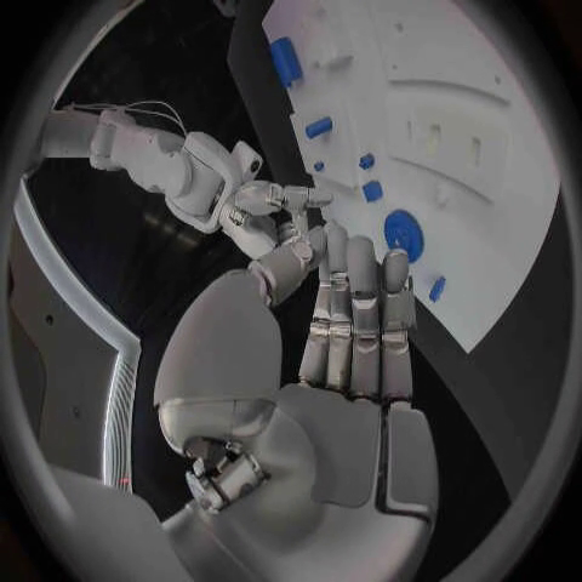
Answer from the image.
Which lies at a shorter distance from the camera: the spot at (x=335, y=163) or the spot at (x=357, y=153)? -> spot at (x=357, y=153)
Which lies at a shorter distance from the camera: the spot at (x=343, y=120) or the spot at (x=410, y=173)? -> spot at (x=410, y=173)
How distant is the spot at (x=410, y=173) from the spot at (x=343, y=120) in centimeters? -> 10.1
